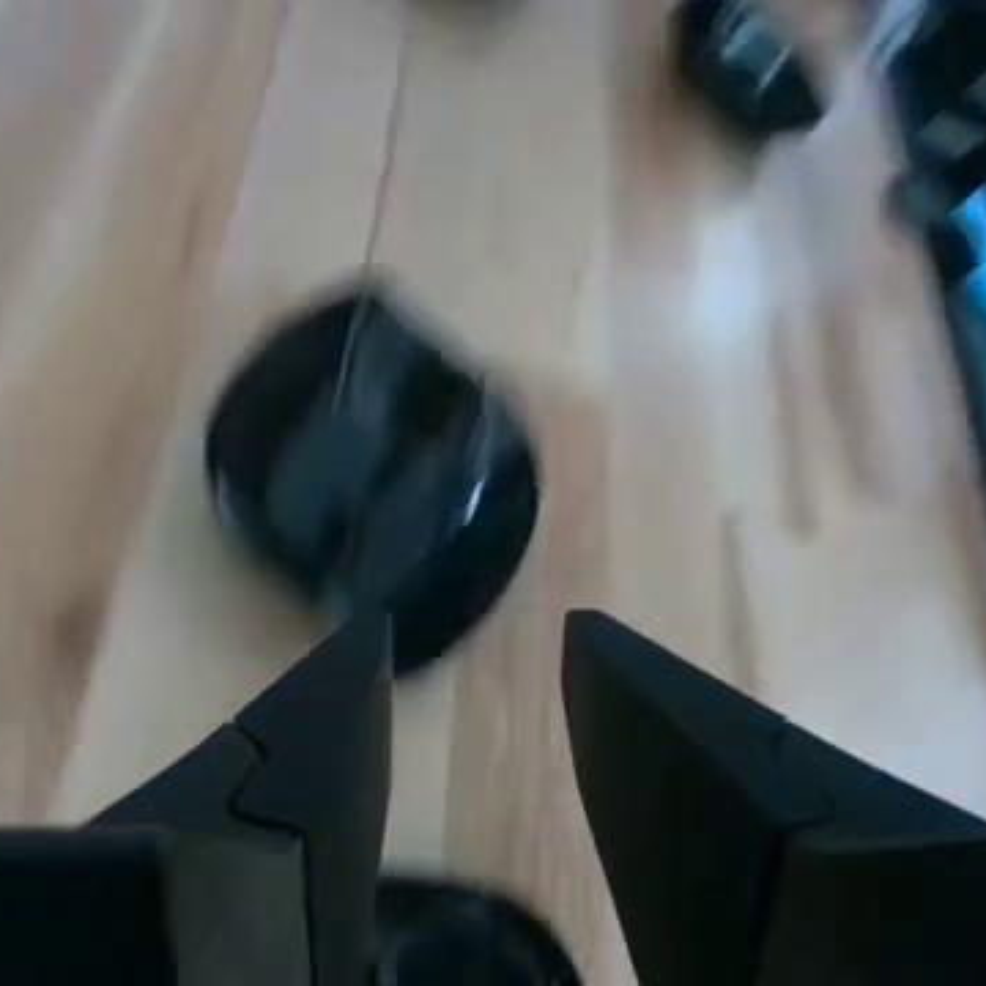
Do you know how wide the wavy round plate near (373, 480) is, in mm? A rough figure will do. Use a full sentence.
To grasp the wavy round plate near (373, 480), the gripper must open about 83 millimetres.
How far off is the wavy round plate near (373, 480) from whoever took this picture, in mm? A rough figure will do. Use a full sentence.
In this image, the depth of the wavy round plate near (373, 480) is roughly 204 millimetres.
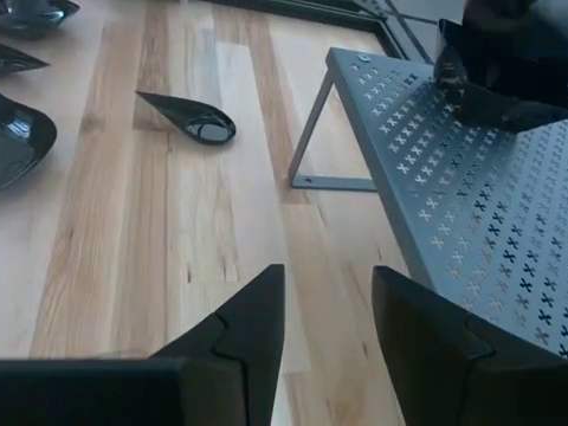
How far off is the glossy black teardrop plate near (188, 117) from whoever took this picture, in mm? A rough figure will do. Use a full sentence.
In this image, the depth of the glossy black teardrop plate near (188, 117) is roughly 375 millimetres.
